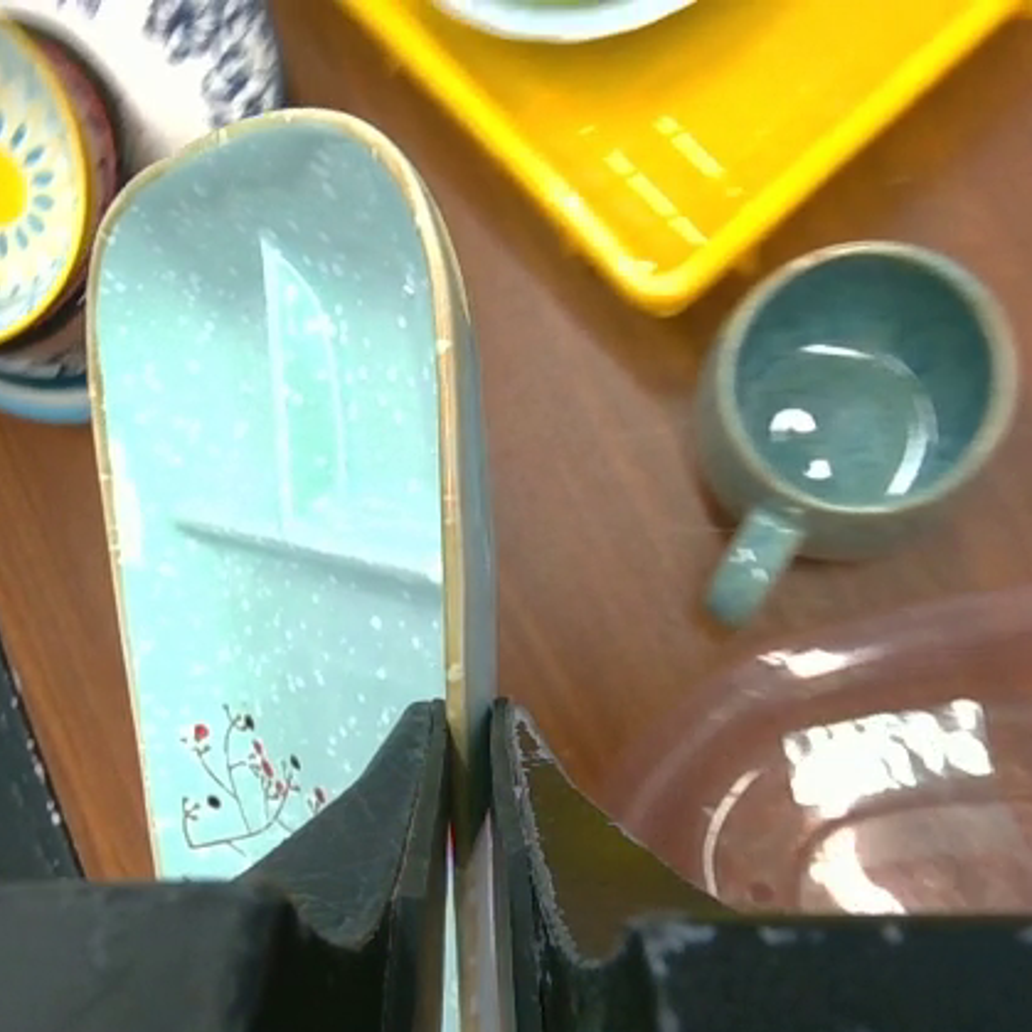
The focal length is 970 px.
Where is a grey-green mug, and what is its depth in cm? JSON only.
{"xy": [858, 400], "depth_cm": 38.1}
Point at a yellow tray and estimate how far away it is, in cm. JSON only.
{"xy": [666, 141], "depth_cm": 41.7}
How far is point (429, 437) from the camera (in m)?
0.18
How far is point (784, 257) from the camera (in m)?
0.41
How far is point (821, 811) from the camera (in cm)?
38.4
